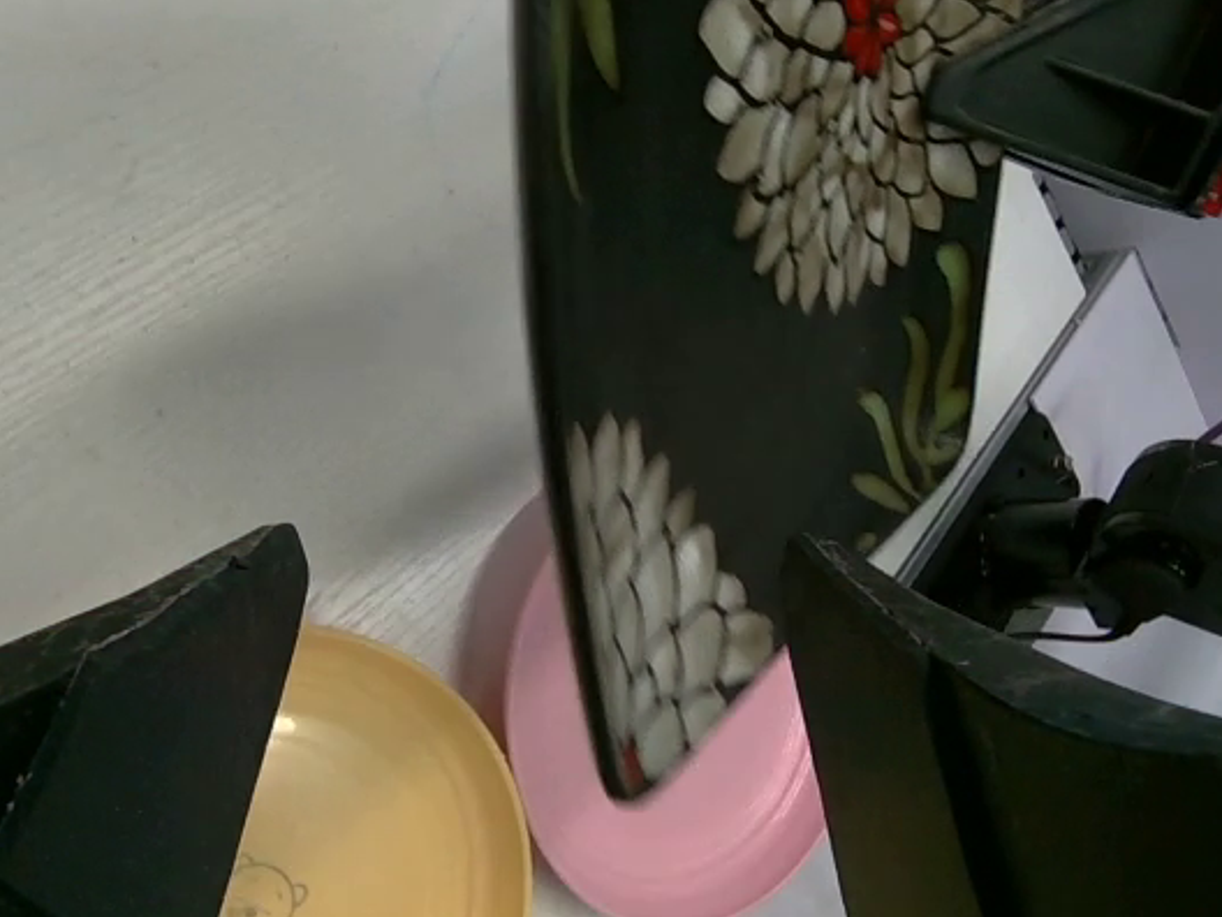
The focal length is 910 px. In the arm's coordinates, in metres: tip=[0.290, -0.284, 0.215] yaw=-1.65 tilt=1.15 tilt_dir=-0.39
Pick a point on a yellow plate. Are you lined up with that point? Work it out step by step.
Yellow plate: at (380, 881)
Going straight down, the gripper lands at: (234, 574)
Offset right in the picture ≈ 0.058 m
Offset up in the picture ≈ -0.108 m
Picture right, in the arm's axes = (cos(yaw), sin(yaw)) = (cos(-1.65), sin(-1.65)) = (-0.079, -0.997)
Picture up, in the arm's axes = (-sin(yaw), cos(yaw)) = (0.997, -0.079)
Move = offset right × picture right + offset up × picture up = 0.058 × (-0.079, -0.997) + (-0.108) × (0.997, -0.079) = (-0.112, -0.049) m
New position = tip + move = (0.290, -0.284) + (-0.112, -0.049) = (0.178, -0.333) m
Length of the move = √((-0.112)² + (-0.049)²) = 0.122 m
Lined up (within 0.02 m)? 0.122 ≥ 0.02, so no
